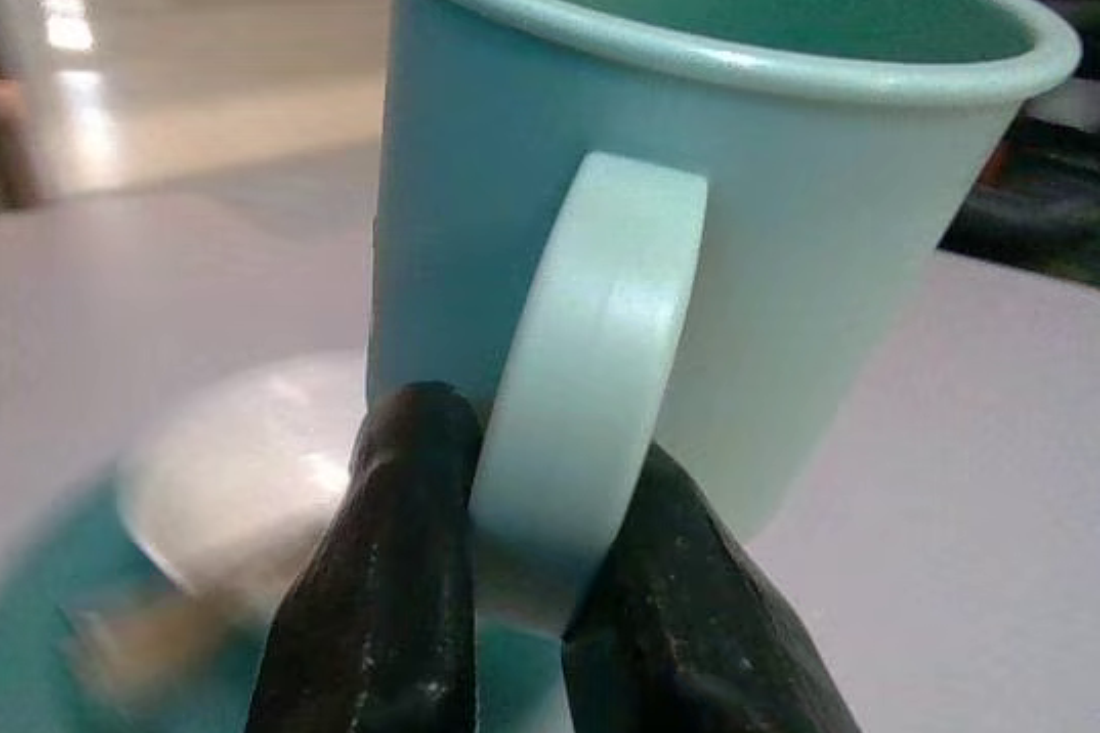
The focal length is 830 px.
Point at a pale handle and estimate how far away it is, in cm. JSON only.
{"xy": [691, 236], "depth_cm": 7.4}
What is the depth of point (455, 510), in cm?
6.6
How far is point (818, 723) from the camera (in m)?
0.059
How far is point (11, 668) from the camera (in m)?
0.268
